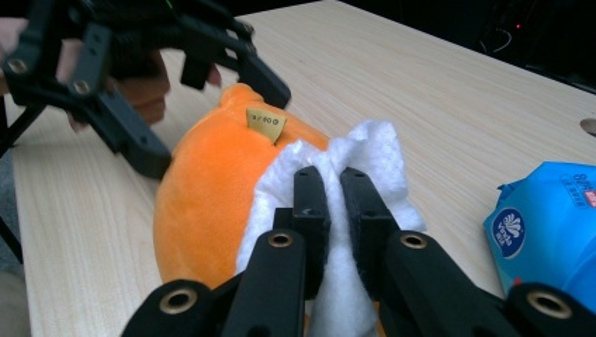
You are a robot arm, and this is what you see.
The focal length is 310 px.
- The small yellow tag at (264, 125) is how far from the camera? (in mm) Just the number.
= 131
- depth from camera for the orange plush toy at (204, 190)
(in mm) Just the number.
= 112
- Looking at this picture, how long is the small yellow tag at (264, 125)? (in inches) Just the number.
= 0.7
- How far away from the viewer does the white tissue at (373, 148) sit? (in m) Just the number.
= 0.124
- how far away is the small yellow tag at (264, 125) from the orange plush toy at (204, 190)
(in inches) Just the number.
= 1.5
